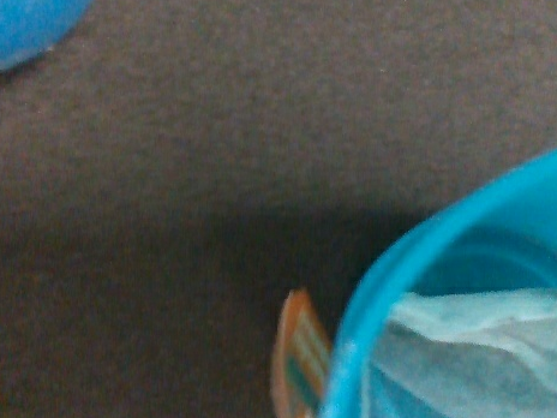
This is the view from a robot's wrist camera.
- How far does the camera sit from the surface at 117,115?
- 0.151 metres
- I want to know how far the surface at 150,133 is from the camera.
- 0.151 metres
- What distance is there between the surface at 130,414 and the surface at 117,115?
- 0.062 metres
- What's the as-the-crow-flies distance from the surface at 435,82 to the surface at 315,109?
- 0.025 metres
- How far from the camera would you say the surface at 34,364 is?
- 0.152 metres
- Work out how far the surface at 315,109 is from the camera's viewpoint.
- 0.150 metres
